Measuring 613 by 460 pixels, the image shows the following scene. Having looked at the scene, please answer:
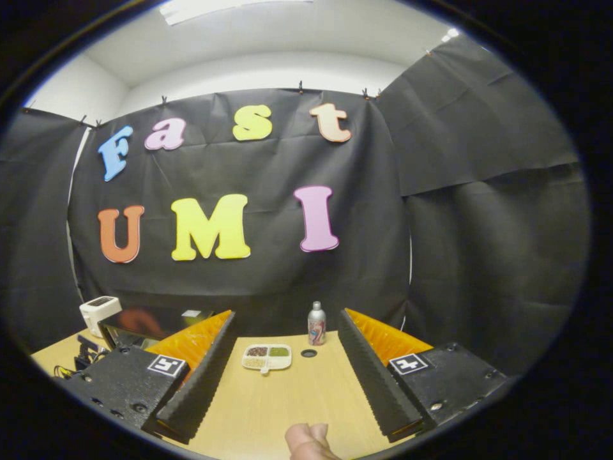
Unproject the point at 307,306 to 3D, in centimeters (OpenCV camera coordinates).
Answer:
(1.1, 38.4, 85.5)

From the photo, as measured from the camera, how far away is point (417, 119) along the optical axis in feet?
2.636

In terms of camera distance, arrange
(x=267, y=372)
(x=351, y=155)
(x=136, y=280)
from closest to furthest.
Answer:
(x=267, y=372), (x=136, y=280), (x=351, y=155)

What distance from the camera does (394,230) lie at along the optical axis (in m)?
0.954

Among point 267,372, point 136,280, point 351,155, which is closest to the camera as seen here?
point 267,372

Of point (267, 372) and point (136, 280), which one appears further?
point (136, 280)

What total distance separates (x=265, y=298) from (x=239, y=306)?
126 millimetres

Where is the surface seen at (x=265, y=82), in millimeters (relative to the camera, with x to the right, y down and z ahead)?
(-243, -1180, 1067)

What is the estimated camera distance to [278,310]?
0.835 metres

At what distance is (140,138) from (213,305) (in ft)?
3.530

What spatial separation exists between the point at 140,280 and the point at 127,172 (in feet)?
2.068

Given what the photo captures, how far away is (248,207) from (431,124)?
997 mm

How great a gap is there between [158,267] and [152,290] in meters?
0.125

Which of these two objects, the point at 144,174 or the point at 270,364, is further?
the point at 144,174

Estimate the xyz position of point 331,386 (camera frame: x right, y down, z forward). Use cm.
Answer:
(8.0, 45.5, 37.9)

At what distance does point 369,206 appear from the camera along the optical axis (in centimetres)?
96.9

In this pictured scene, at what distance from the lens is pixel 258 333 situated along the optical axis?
804mm

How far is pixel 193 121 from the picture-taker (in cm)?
84.9

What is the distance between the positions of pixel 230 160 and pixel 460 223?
3.476ft

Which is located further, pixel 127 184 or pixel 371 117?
pixel 371 117

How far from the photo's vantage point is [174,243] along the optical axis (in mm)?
753

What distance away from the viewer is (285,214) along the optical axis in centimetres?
89.1

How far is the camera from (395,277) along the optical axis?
36.47 inches
